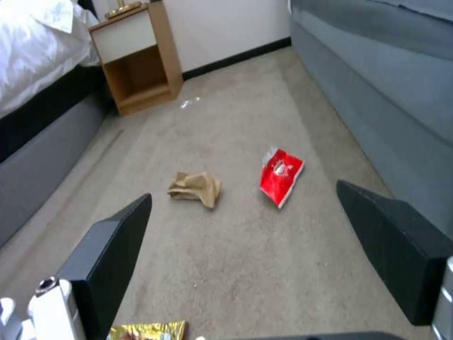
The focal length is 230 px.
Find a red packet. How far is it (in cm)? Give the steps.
Pixel: (282, 168)
Edge pixels: (266, 195), (288, 153)
Span in pixels = sqrt((288 - 266)^2 + (195 - 153)^2) = 47 px
True span: about 13.5 cm
Distance from the camera = focal length * true span / span in pixels = 230 * 13.5 / 47 = 66.1 cm
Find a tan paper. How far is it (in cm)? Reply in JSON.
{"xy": [202, 187], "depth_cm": 67.7}
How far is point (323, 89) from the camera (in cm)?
94.8
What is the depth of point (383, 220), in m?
0.090
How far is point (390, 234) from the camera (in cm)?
8.7
